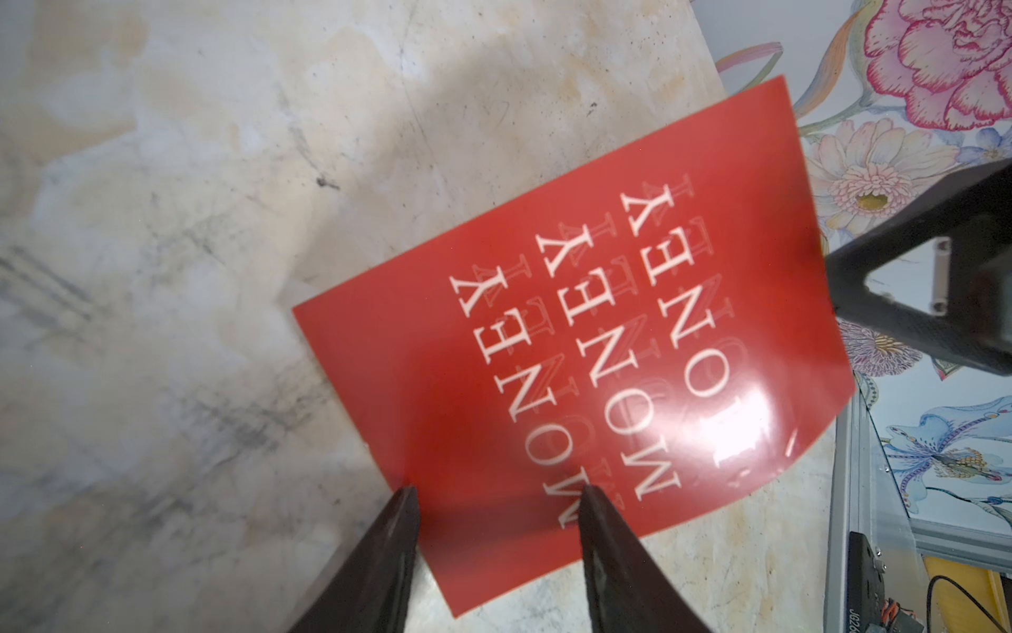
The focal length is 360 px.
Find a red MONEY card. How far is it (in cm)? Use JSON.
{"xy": [575, 351], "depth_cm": 9.5}
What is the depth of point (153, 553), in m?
0.07
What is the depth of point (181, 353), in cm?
7.6
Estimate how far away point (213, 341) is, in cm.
8.0
